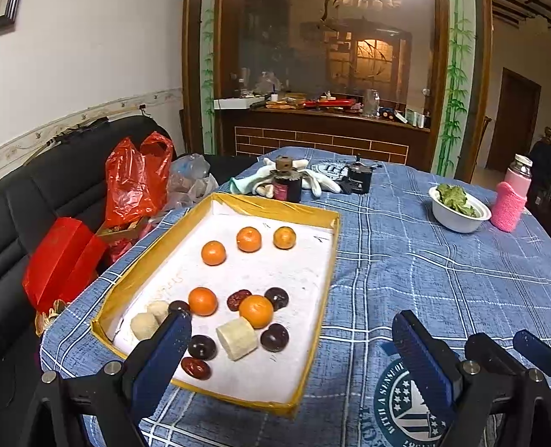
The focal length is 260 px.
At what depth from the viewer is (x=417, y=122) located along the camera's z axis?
1.079 m

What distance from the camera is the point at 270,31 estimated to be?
124.7cm

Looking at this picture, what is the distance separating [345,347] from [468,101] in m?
1.491

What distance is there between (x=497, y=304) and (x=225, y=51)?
166.4 cm

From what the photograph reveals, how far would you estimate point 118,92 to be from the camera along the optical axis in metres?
1.188

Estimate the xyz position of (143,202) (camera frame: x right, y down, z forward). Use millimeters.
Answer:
(-464, -77, 831)

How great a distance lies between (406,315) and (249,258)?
0.932 ft

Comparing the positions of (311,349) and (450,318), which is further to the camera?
(450,318)

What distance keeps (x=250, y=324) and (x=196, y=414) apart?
103 millimetres

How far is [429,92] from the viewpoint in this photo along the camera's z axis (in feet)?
3.573

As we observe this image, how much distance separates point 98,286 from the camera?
283 mm

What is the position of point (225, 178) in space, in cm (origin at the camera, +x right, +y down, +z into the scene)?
(-23.4, -20.9, 118.6)

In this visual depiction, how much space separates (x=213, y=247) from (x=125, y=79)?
149.7cm

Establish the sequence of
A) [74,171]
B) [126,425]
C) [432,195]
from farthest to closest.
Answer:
1. [74,171]
2. [432,195]
3. [126,425]

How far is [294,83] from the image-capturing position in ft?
4.554

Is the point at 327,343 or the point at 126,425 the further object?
the point at 327,343

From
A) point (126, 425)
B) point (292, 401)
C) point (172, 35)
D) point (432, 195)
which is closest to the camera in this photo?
point (126, 425)

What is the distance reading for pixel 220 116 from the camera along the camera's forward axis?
144.7 cm

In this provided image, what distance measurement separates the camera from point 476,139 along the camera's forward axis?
3.355 ft

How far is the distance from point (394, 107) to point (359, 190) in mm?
1009

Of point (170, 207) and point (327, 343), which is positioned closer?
point (327, 343)

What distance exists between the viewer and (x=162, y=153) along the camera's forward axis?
814 mm

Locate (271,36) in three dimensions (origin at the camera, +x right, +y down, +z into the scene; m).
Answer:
(-0.044, -1.124, 1.268)
